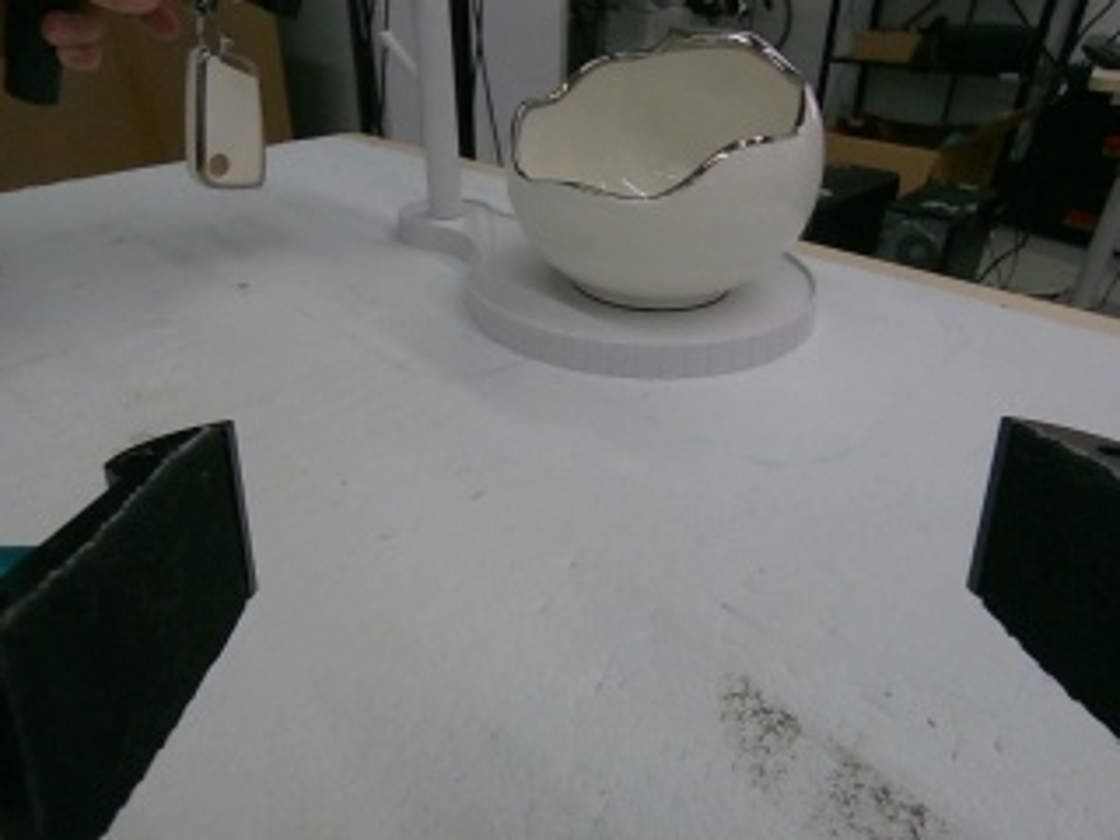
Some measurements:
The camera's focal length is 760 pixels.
* **width (the bowl) (centimetres):** 12.5
